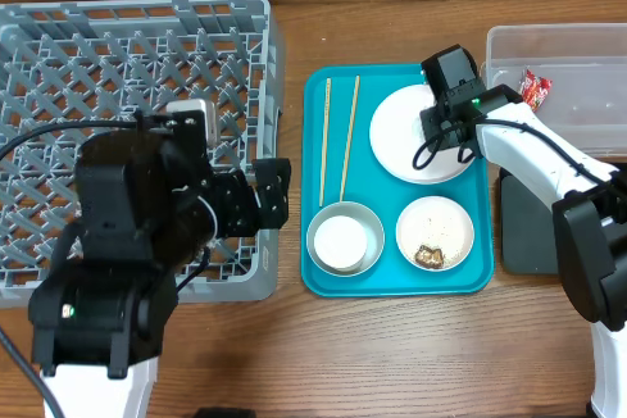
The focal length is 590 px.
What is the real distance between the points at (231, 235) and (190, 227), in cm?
6.4
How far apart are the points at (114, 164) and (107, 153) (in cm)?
2.2
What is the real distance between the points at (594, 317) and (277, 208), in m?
0.310
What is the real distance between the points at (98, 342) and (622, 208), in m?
0.458
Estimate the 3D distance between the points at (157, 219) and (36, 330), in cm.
10.9
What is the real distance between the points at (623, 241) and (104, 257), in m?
0.445
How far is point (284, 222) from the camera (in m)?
0.555
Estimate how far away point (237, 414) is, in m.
0.701
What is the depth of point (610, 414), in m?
0.655
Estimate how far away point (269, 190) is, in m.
0.543
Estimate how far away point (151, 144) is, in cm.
43.3
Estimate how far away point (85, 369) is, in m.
0.383
